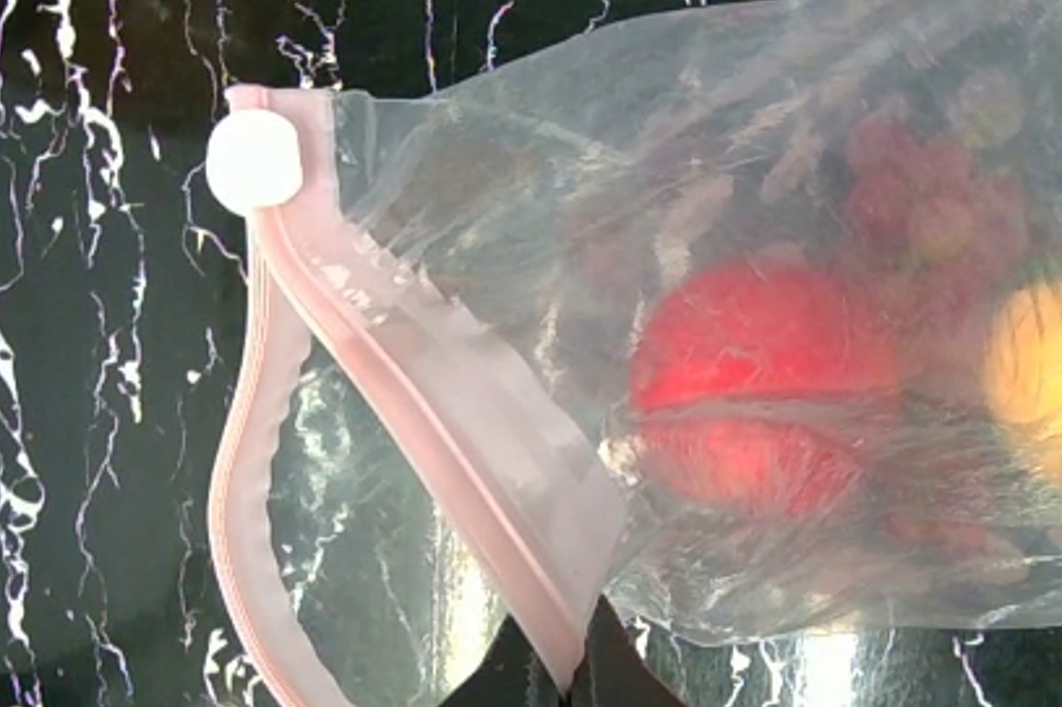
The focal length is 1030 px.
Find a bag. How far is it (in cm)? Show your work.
Pixel: (922, 301)
Edge pixels: (696, 11), (823, 624)
Size in pixels = sqrt((823 - 696)**2 + (624 - 11)**2) = 626 px
Real size ~ 22.6 cm
Depth = focal length * real size / size in pixels = 1030 * 22.6 / 626 = 37.2 cm
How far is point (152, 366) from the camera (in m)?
0.439
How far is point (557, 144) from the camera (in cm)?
37.6
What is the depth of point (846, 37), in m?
0.351
